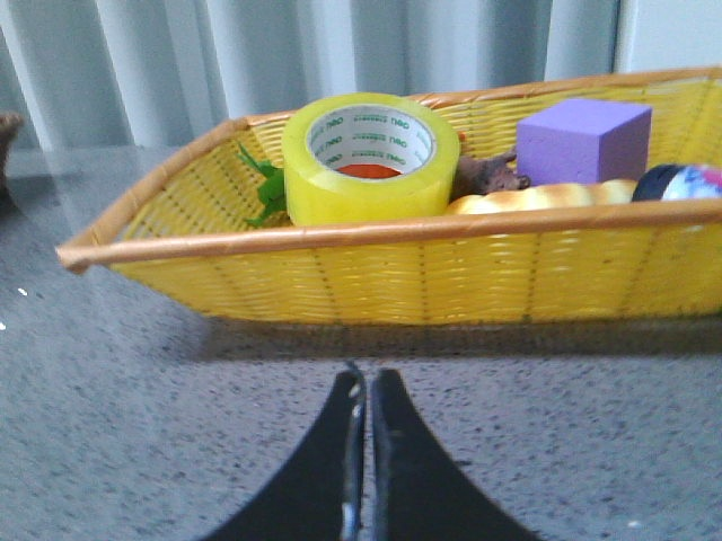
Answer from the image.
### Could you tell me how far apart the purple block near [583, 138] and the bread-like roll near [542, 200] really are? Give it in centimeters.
About 8.0cm

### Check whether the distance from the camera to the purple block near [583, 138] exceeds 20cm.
Yes

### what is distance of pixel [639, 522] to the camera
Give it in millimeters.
About 181mm

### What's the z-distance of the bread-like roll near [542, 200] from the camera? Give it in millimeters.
About 301mm

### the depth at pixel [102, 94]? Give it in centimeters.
About 71.2cm

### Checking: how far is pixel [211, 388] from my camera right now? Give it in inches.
About 10.2in

